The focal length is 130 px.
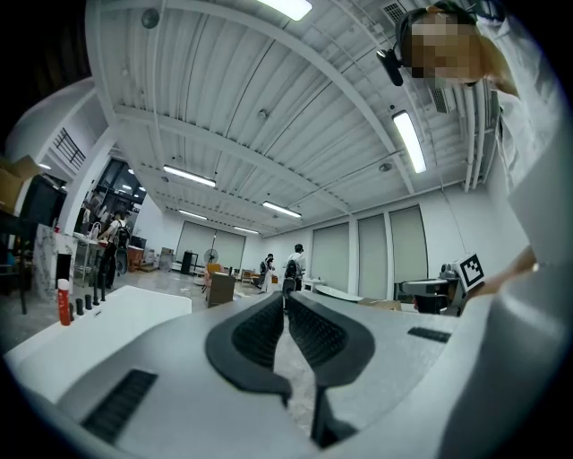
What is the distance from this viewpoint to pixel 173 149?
2050 mm

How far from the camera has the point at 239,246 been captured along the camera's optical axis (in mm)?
6485

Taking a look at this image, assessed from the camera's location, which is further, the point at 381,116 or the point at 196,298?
the point at 196,298

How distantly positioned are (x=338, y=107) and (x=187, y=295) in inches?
184.17

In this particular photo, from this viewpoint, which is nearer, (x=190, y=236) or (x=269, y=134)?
(x=269, y=134)

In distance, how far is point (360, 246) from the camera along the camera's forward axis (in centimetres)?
350.2

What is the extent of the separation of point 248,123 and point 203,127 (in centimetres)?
76.9

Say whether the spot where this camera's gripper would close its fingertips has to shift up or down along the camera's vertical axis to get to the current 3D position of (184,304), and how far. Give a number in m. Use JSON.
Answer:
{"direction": "down", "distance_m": 0.693}

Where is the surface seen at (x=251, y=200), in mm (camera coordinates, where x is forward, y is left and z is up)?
(4053, 1029, 833)

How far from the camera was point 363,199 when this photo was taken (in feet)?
10.759

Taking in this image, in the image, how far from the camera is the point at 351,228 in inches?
148.92

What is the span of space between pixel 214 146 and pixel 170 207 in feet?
14.785

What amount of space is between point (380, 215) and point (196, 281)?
6.539 meters

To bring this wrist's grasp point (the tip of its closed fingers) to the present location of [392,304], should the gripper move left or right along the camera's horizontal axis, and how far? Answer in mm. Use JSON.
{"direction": "right", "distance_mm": 1535}

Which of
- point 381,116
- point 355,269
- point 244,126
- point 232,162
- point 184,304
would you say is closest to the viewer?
point 184,304

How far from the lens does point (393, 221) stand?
9.494 ft

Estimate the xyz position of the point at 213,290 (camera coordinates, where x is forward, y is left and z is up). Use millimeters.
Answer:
(2310, 1377, -1233)

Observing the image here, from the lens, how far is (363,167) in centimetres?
209.5

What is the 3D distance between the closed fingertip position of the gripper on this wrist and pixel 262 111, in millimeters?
2080

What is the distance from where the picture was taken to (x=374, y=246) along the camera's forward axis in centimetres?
317.2

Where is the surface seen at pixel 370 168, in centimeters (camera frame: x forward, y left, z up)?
(221.1, -163.0, 111.4)

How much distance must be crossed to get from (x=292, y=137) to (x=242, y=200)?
8.629 ft

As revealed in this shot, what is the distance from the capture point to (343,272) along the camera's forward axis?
3675 millimetres

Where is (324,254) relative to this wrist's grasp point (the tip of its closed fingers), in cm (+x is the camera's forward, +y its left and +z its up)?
(429.8, -133.8, -85.0)

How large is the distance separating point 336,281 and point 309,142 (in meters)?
3.698

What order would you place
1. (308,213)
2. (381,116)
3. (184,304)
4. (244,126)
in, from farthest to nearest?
(308,213) → (244,126) → (381,116) → (184,304)

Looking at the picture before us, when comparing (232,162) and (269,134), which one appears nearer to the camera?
(269,134)
